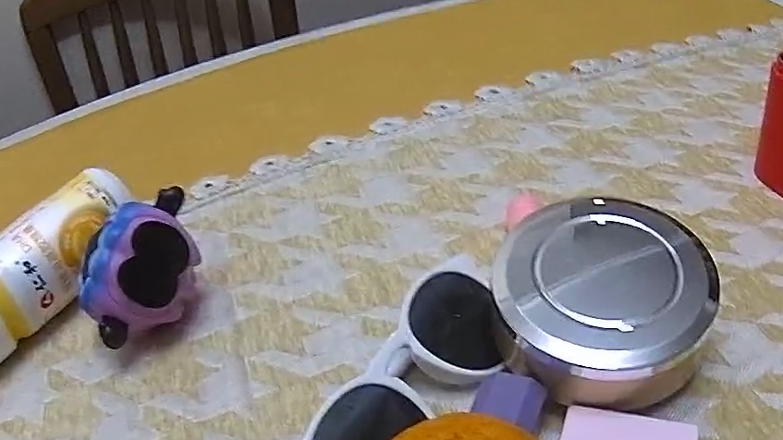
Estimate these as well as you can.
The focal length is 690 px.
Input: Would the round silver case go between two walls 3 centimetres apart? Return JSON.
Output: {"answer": false}
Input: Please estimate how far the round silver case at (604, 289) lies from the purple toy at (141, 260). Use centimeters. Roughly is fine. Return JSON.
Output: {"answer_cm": 16}
